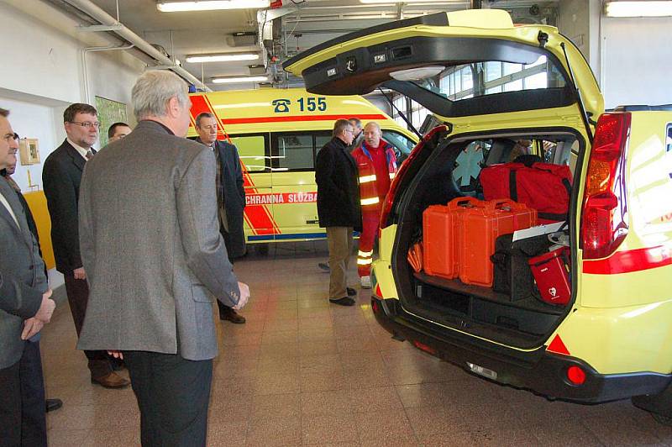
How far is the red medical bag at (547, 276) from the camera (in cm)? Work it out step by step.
Opposite edges: (560, 246), (560, 305)
Physical size: about 29.0 cm
Size in the image = 305 - 246 = 59 px
Focal length: about 540 px
Depth = focal length * physical size / size in the image = 540 * 29.0 / 59 = 265.4 cm
